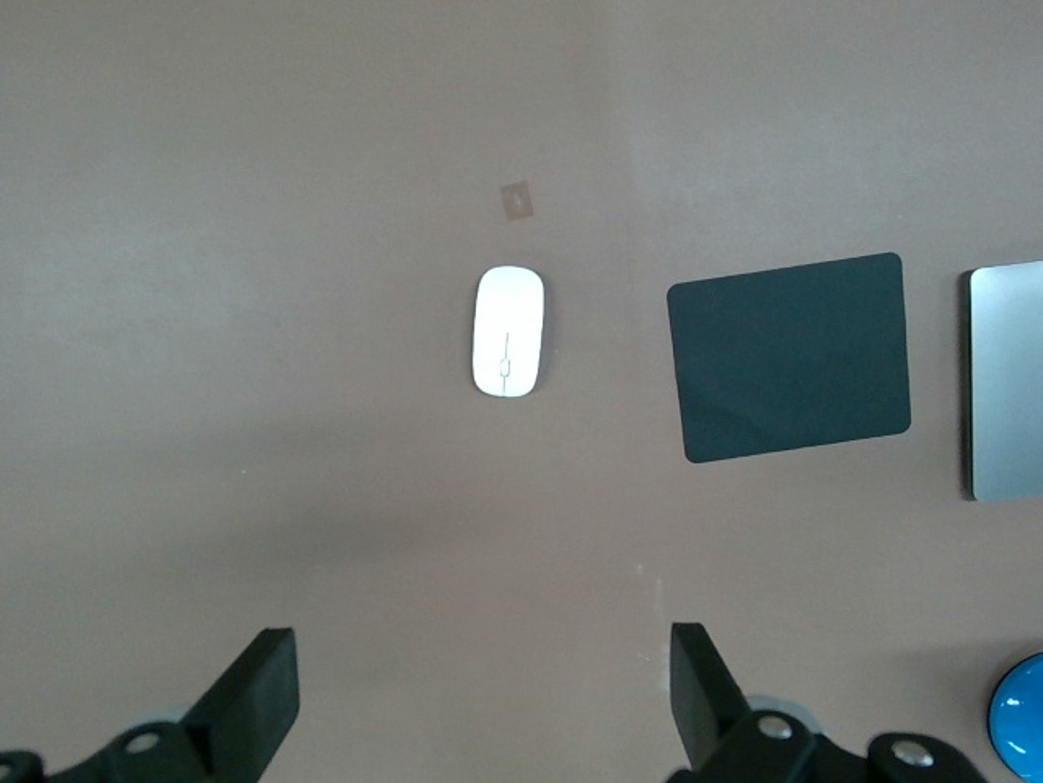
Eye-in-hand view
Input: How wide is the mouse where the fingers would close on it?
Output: 58 mm
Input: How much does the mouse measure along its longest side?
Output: 113 mm
